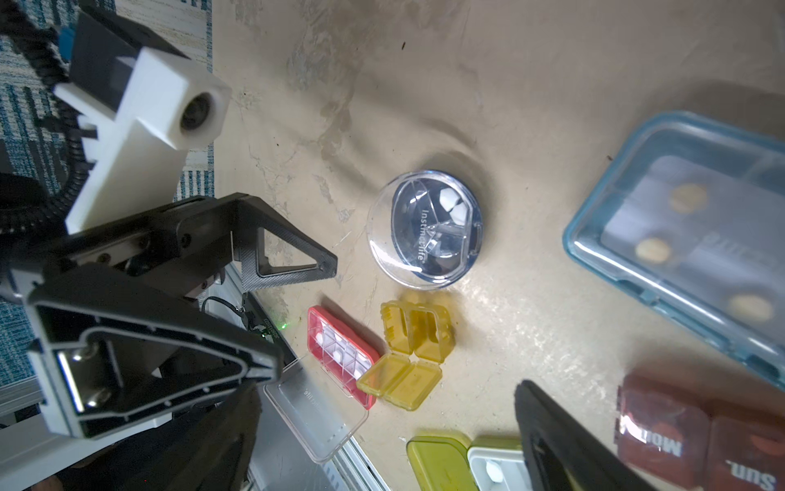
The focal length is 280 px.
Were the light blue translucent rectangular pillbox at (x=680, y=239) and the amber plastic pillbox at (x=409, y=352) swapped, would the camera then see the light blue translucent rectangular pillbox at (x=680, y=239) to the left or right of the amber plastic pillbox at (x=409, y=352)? left
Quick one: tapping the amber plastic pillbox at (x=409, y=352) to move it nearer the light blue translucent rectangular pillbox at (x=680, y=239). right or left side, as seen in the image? left
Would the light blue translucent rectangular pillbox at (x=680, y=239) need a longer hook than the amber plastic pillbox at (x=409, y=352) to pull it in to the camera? no
